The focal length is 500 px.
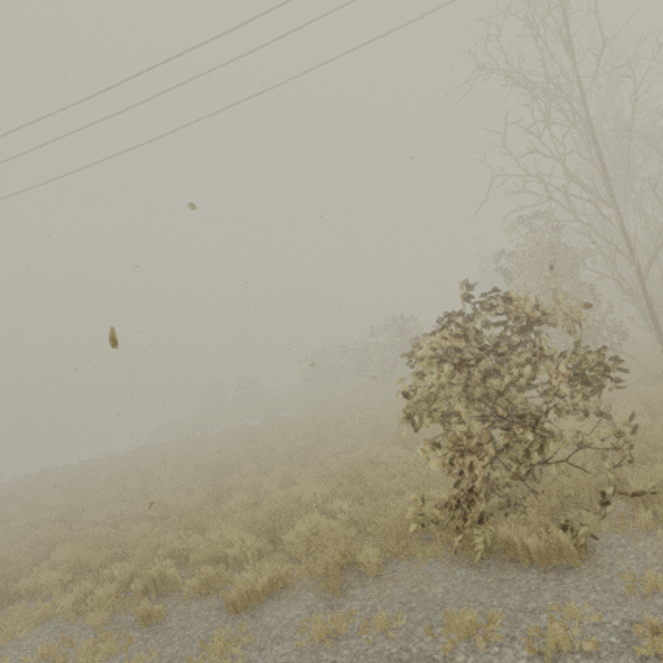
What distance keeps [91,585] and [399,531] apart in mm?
5180

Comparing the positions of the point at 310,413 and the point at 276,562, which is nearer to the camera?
the point at 276,562

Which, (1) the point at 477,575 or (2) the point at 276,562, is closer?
(1) the point at 477,575

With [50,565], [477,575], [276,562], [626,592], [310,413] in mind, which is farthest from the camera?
[310,413]

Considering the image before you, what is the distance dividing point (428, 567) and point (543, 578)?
141 cm

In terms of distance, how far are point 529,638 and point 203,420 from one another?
31446 mm

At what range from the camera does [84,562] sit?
9353 mm

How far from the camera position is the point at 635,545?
5466 millimetres

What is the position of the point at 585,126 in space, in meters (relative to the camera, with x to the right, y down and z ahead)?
(5.17, -4.13, 10.25)

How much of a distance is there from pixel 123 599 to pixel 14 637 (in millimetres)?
1663

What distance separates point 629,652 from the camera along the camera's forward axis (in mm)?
3932

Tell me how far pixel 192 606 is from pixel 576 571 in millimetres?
4976

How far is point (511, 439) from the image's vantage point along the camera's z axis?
6418mm

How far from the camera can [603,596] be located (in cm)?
475

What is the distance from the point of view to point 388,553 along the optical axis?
675 cm

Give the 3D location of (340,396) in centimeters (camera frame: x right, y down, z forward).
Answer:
(42, 356, 2666)

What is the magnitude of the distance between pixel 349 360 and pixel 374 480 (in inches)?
747

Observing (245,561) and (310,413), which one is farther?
(310,413)

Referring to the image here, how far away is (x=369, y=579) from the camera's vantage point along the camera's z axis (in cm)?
628

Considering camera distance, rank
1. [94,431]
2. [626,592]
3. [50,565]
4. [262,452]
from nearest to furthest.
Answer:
[626,592]
[50,565]
[262,452]
[94,431]

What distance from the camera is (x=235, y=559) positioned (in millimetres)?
7870

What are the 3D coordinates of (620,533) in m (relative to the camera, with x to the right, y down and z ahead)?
(3.33, 2.35, 5.78)
